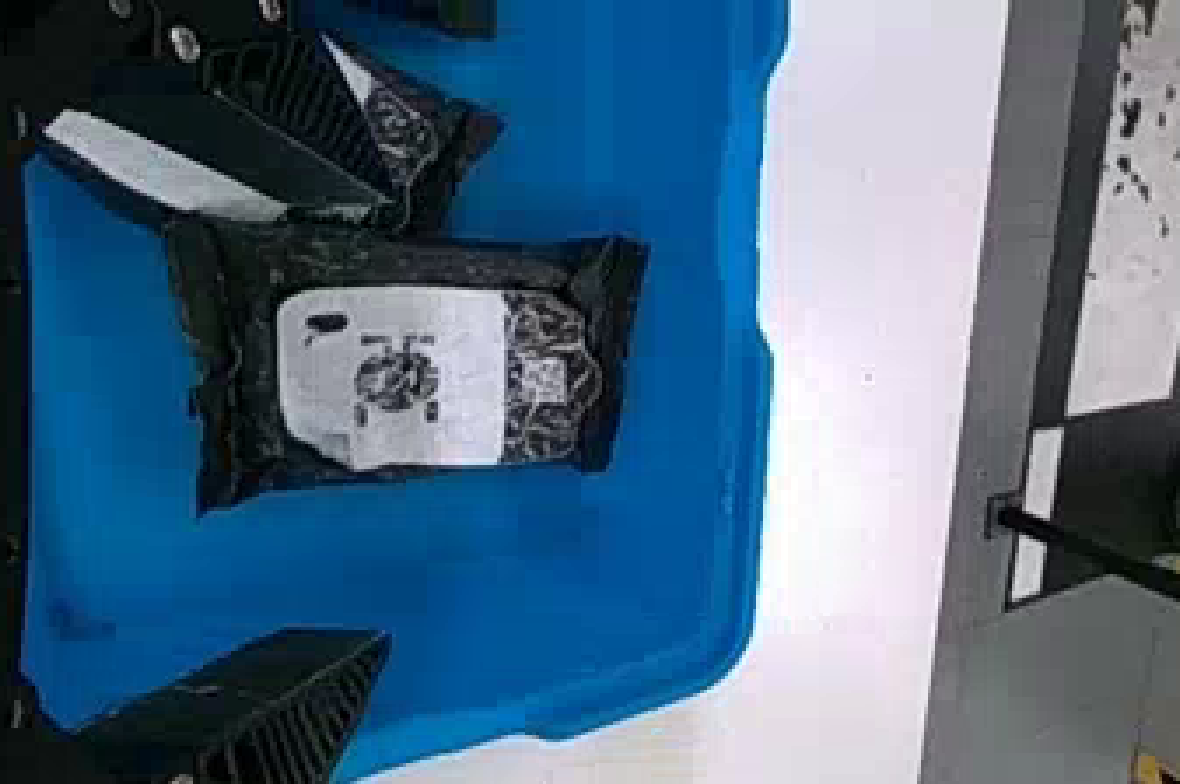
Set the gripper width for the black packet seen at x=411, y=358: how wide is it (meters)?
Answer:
0.069 meters or so.
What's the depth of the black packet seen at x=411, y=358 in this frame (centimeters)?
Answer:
Roughly 21.6 centimeters from the viewpoint.
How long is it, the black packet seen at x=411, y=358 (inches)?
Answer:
Looks like 4.9 inches.
